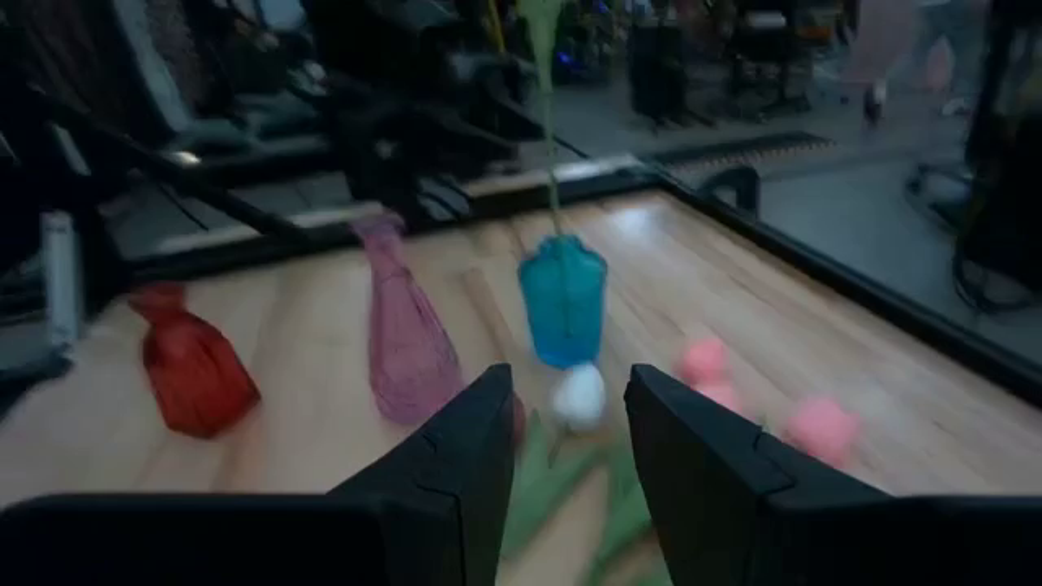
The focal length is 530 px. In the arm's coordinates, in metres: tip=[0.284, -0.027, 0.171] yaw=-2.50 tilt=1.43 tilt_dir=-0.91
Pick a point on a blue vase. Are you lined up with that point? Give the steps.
Blue vase: at (562, 275)
Going straight down, the gripper lands: below the image
Gap right in the image ≈ 0.002 m
Gap up in the image ≈ 0.257 m
Image right, in the arm's axes = (cos(yaw), sin(yaw)) = (cos(-2.50), sin(-2.50)) = (-0.801, -0.598)
Image up, in the arm's axes = (-sin(yaw), cos(yaw)) = (0.598, -0.801)
Move = gap right · image right + gap up · image up = 0.002 · (-0.801, -0.598) + 0.257 · (0.598, -0.801) = (0.152, -0.207) m
New position = tip + move = (0.284, -0.027) + (0.152, -0.207) = (0.436, -0.234) m
Distance to move = √(0.152² + (-0.207)²) = 0.257 m
Lined up (within 0.02 m)? 0.257 ≥ 0.02, so no
